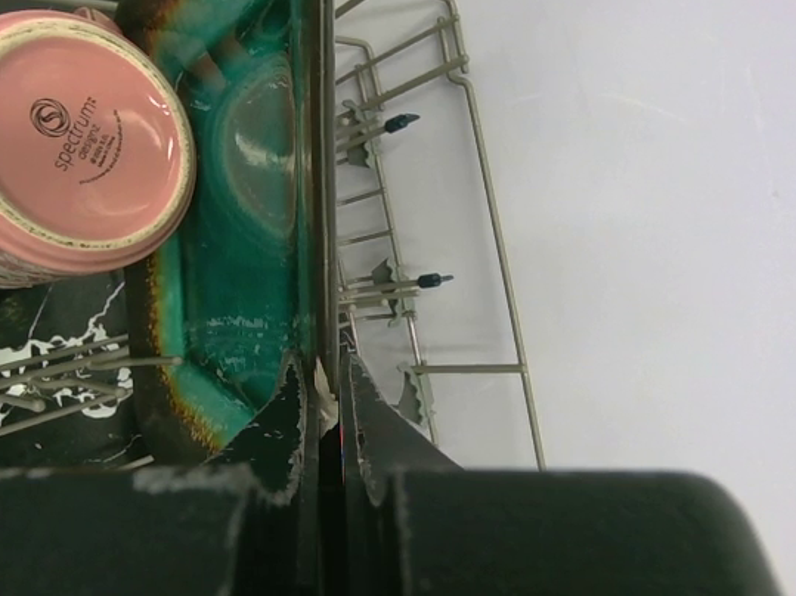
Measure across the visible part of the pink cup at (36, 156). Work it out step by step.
Physical span ≈ 8.1 cm
Edge pixels: (9, 13), (60, 278)
Apparent span = √((60 - 9)² + (278 - 13)²) = 270 px
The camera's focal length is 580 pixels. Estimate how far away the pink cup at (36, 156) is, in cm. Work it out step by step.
Depth = focal length × physical span / apparent span = 580 × 8.1 / 270 = 17.4 cm
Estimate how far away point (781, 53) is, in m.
0.234
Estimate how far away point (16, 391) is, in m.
0.304
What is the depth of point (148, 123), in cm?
19.7
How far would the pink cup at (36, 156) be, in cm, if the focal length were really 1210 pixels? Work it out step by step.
Depth = focal length × physical span / apparent span = 1210 × 8.1 / 270 = 36.3 cm
